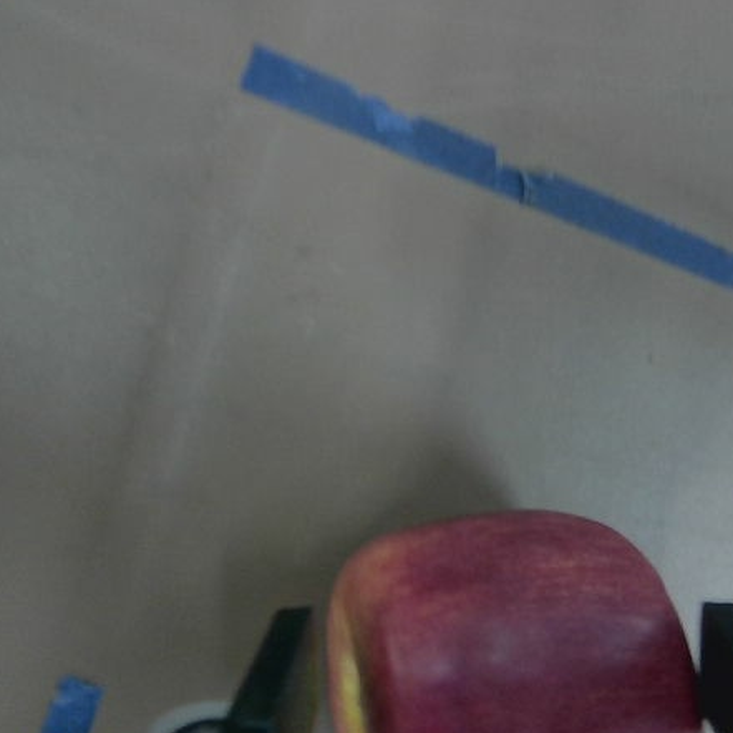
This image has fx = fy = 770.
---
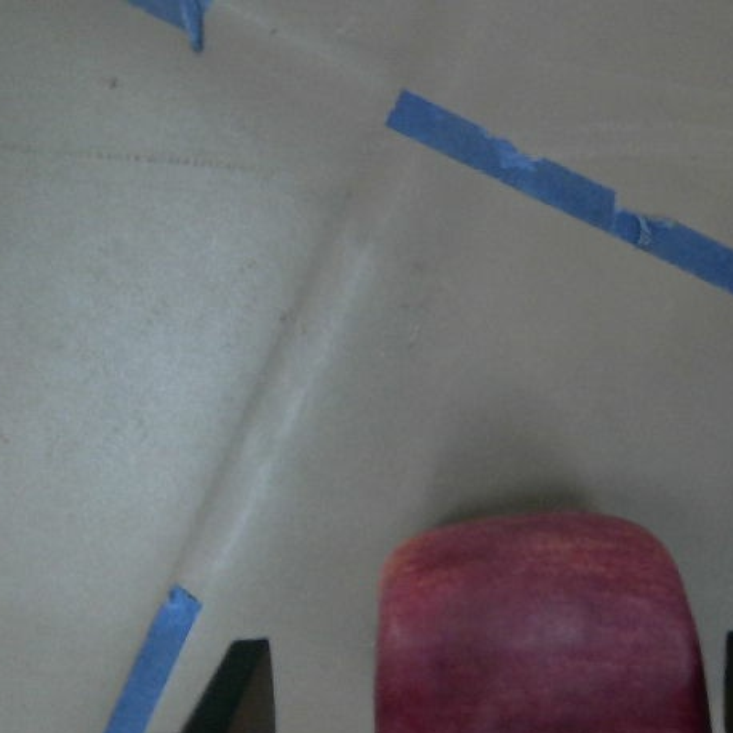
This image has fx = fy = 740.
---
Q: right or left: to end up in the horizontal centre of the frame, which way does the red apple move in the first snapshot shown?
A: left
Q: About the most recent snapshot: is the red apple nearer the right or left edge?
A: right
